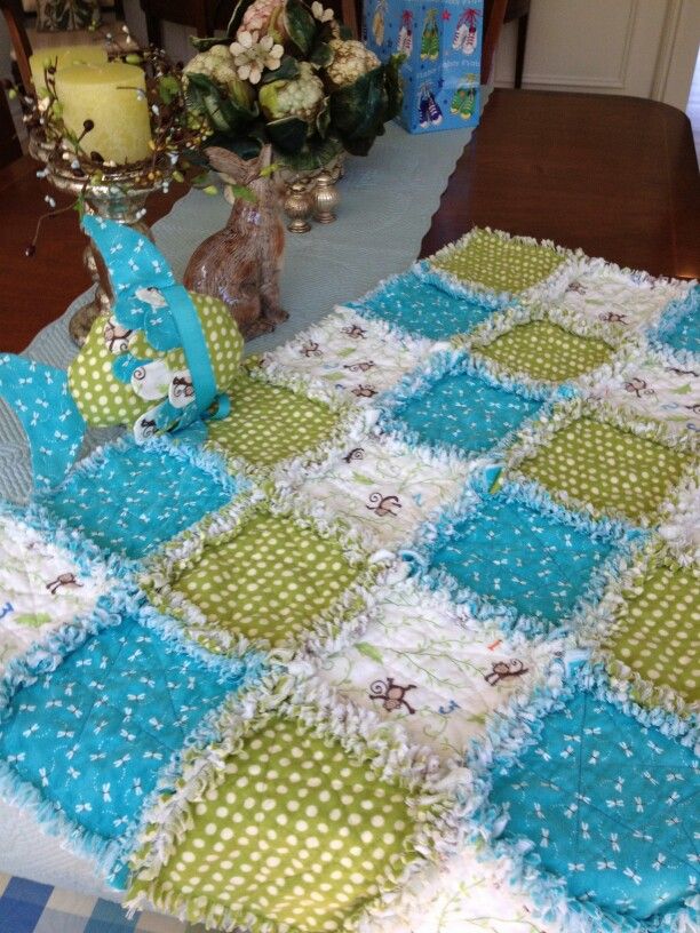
Of the silver candle holder at column 106, row 205 and the spot at pixel column 522, row 200, is the latter farther from the camera? Write 1 for yes and 0 for no.
=> 1
What's the distance to the yellow pillar candle at column 106, row 109 from the camera position?
=> The yellow pillar candle at column 106, row 109 sits about 1.18 m away.
Who is nearer to the camera, the spot at pixel column 617, row 360 or the spot at pixel column 557, row 589?
=> The spot at pixel column 557, row 589 is in front.
Tell me the distance from the camera to the spot at pixel column 663, row 622.
=> Approximately 0.98 m.
how far the spot at pixel column 522, row 200 from the yellow pillar candle at column 106, row 109
=> Close to 0.62 m.
What's the 3D distance the silver candle holder at column 106, row 205 to the spot at pixel column 663, row 622?
=> Roughly 0.66 m.
